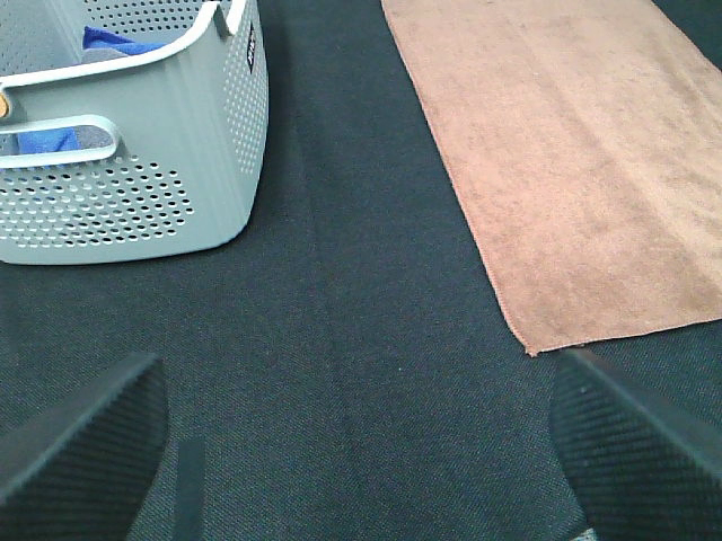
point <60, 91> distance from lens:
34 cm
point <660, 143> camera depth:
54 cm
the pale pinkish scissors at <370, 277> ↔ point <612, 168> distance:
no pale pinkish scissors in view
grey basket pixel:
<123, 168>
